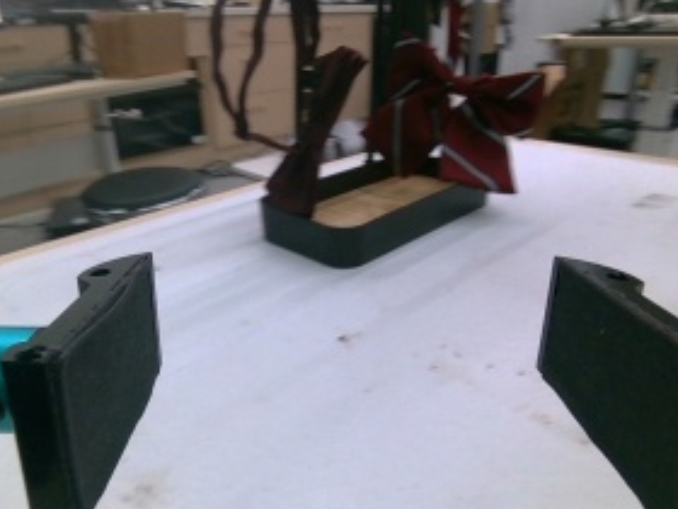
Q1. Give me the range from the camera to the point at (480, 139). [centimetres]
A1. Maybe 44.7 centimetres.

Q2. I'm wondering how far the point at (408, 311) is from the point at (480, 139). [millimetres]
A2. Estimated: 203 millimetres.

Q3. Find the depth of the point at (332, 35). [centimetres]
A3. About 318.5 centimetres from the camera.

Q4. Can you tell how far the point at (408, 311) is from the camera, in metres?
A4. Around 0.309 metres.

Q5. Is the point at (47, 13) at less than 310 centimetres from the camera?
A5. Yes

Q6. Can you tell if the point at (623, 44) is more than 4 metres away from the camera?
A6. No

